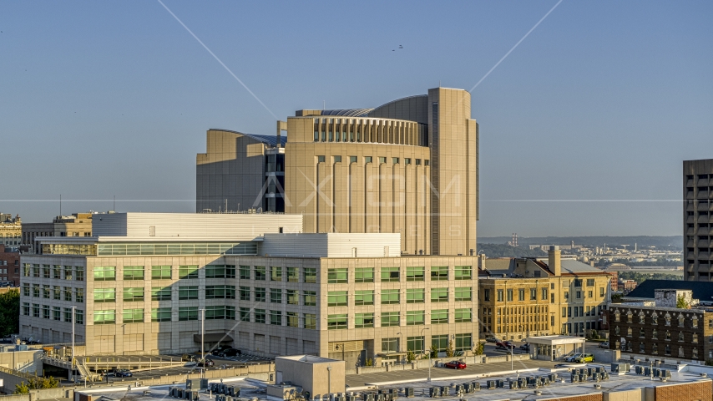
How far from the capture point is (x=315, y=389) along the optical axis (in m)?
77.8

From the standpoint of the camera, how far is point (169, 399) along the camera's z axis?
76.3m

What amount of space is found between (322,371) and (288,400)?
4.53 metres

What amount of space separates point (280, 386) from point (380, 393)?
25.1 ft

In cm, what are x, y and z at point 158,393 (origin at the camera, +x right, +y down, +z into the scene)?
(-1558, 1518, 7969)

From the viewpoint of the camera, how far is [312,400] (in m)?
76.6

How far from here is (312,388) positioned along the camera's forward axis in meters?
77.8

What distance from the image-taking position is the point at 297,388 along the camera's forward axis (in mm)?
78000

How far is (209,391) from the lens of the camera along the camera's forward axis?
79.7 m

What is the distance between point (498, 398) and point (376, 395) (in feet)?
32.4

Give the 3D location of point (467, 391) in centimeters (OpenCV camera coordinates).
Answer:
(871, 1502, 7988)

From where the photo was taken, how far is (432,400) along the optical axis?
76.5 meters

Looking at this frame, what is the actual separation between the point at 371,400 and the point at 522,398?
1168 centimetres

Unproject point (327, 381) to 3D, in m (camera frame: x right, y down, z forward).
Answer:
(-2.22, 13.94, 78.25)

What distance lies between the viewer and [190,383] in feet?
262

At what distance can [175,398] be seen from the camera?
253 ft
